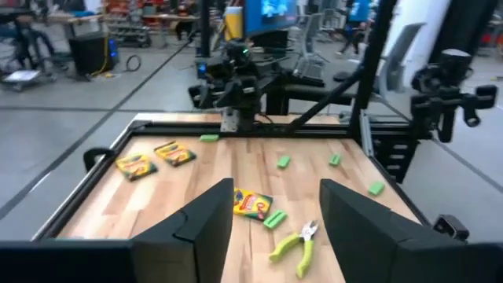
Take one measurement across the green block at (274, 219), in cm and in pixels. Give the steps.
Physical size ≈ 4.3 cm
Endpoints: (267, 227), (283, 211)
Apparent size = √((283 - 267)² + (227 - 211)²) = 23 px
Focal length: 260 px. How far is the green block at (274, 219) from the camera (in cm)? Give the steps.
Distance = focal length × physical size / apparent size = 260 × 4.3 / 23 = 48.6 cm
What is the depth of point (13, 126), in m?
2.003
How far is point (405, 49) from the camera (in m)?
1.983
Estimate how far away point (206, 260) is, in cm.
6.8
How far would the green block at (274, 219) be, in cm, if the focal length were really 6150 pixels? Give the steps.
Distance = focal length × physical size / apparent size = 6150 × 4.3 / 23 = 1149.8 cm
